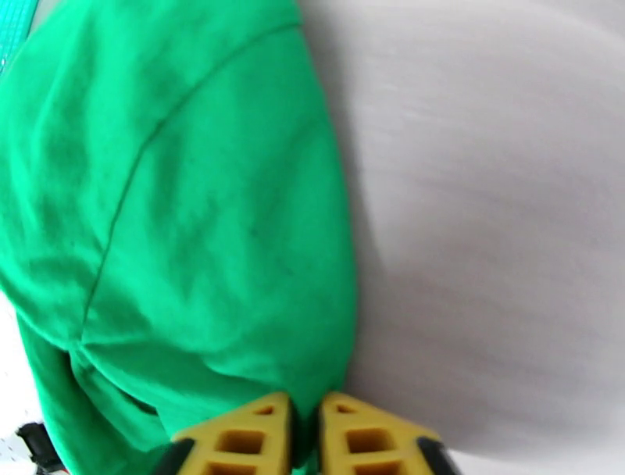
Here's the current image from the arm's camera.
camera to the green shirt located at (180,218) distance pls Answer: Around 8.8 cm.
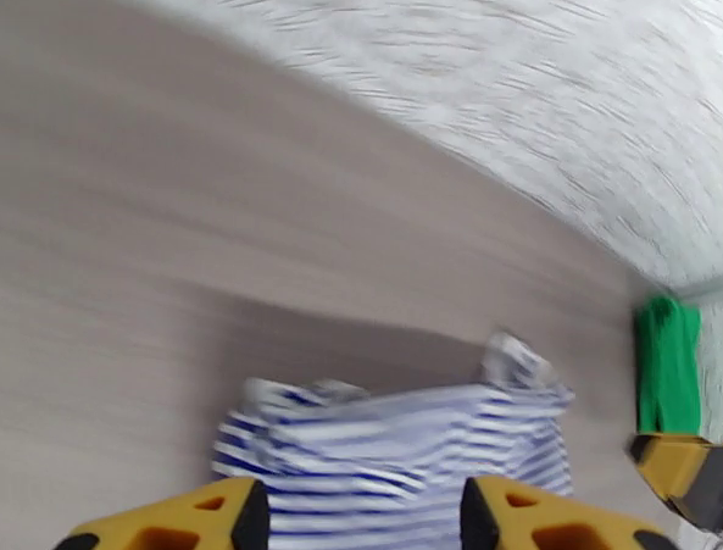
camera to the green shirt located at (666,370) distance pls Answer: Around 53.4 cm.
